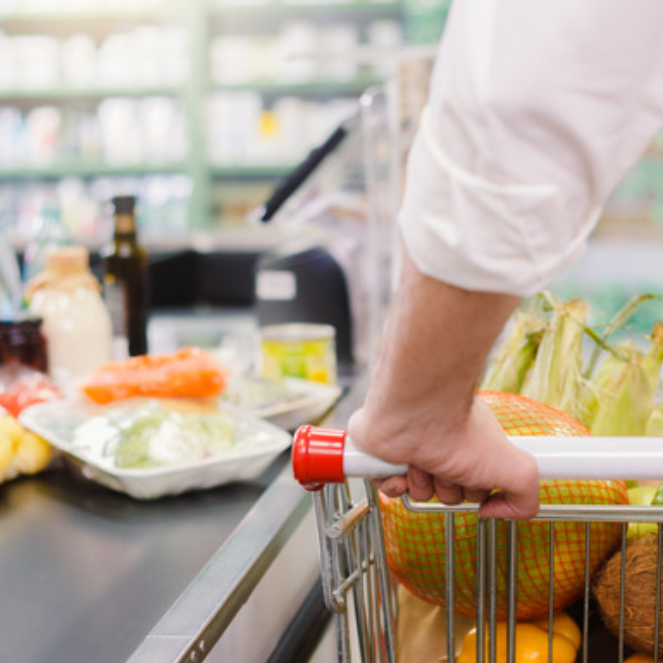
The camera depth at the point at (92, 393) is 1.92 m.
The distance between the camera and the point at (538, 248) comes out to 1.24 m.
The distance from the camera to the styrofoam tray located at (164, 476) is 1.79 m.
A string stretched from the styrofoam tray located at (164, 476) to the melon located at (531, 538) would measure 0.42 m.
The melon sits 1.52 m from the camera.
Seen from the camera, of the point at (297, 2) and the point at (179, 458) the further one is the point at (297, 2).
